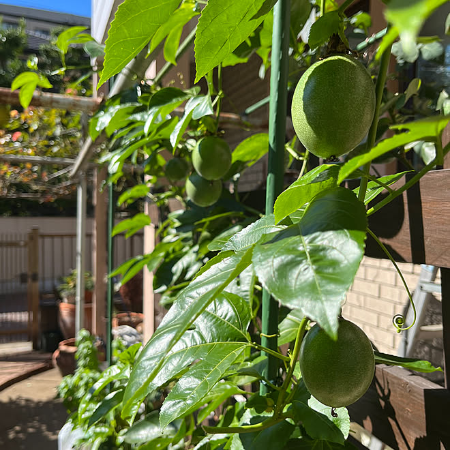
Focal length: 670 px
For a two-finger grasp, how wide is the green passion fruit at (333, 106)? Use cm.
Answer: Around 5.1 cm
